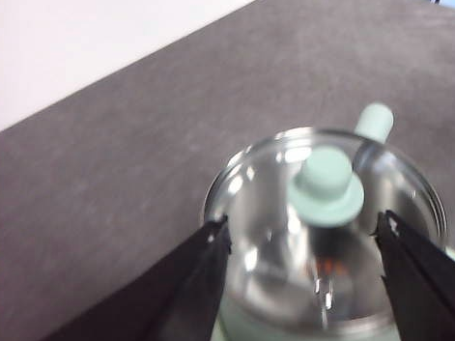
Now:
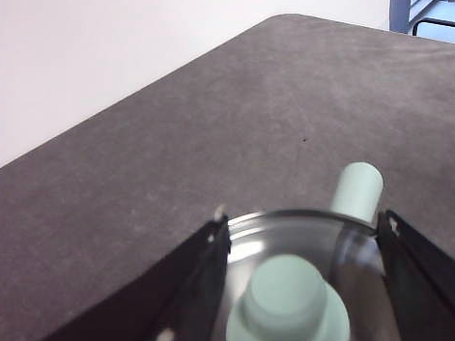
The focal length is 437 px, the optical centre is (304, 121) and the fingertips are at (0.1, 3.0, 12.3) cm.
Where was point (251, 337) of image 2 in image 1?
[301, 194]
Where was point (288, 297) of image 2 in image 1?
[329, 168]
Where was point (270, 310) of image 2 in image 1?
[318, 174]
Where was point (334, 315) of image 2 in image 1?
[355, 189]
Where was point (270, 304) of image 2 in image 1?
[319, 171]
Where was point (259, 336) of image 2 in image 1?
[307, 193]
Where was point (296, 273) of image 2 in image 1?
[335, 157]
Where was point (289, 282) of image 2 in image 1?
[331, 160]
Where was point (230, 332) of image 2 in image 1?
[288, 192]
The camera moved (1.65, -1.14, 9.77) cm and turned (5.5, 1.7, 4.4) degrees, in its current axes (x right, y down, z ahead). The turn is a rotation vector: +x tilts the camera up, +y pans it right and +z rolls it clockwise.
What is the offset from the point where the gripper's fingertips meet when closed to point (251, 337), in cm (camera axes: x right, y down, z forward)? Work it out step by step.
In image 1: (301, 194)
Lens distortion: small
With the camera's turn undone = (301, 194) rotated by (-5.5, -1.7, -4.4) degrees = (295, 238)
Parallax in y = 238 − 337 = -99 px
Pixels from centre = 238 − 121 = 117 px
Depth = (focal length × move down − pixels from centre × move ahead) / parallax = (437 × (-1.14) − 117 × 9.77) / (-99) = (-498.18 − 1143.09) / (-99) = -1641.27 / (-99) = 16.6 cm
Right of the camera = (x − centre x) × depth / focal length = (251 − 304) × 16.6 / 437 = -2.0 cm
Down from the camera = (y − centre y) × depth / focal length = (337 − 121) × 16.6 / 437 = 8.2 cm
From the fingertips = (right, down, depth) − fingertips = (-2.0, 8.2, 16.6) − (0.1, 3.0, 12.3) = (-2.1, 5.2, 4.3) cm
If I closed now, would that point be between the fingertips? no
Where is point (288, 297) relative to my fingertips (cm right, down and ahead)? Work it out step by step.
In image 1: (329, 168)
Lens distortion: small
With the camera's turn undone = (329, 168) rotated by (-5.5, -1.7, -4.4) degrees = (321, 209)
Parallax in y = 209 − 297 = -88 px
Pixels from centre = 209 − 121 = 88 px
Depth = (focal length × move down − pixels from centre × move ahead) / parallax = (437 × (-1.14) − 88 × 9.77) / (-88) = (-498.18 − 859.76) / (-88) = -1357.94 / (-88) = 15.4 cm
Right of the camera = (x − centre x) × depth / focal length = (288 − 304) × 15.4 / 437 = -0.6 cm
Down from the camera = (y − centre y) × depth / focal length = (297 − 121) × 15.4 / 437 = 6.2 cm
From the fingertips = (right, down, depth) − fingertips = (-0.6, 6.2, 15.4) − (0.1, 3.0, 12.3) = (-0.7, 3.2, 3.1) cm
If I closed now, would that point be between the fingertips? no
